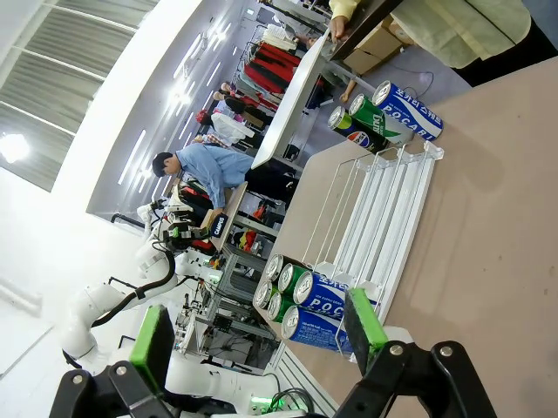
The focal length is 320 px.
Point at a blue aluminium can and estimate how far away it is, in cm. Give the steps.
Position in the image: (318, 293)
Edges: (315, 311), (326, 278)
Size in pixels = sqrt((326 - 315)^2 + (311 - 278)^2) = 35 px
Real size: about 5.2 cm
Distance from the camera = focal length * real size / size in pixels = 320 * 5.2 / 35 = 47.5 cm
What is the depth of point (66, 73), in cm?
320.5
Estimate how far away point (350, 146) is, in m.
0.873
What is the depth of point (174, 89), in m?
4.566
